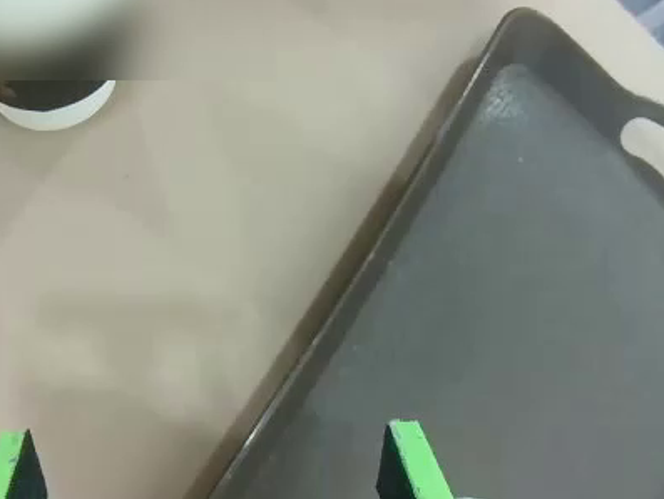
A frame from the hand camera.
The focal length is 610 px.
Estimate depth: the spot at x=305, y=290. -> Its depth is about 26.3 centimetres.
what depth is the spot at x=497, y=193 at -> The spot at x=497, y=193 sits about 30.1 centimetres away.
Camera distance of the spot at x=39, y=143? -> About 23.4 centimetres.
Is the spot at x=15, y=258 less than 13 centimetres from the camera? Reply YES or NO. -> NO
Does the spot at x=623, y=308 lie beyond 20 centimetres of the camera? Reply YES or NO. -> YES
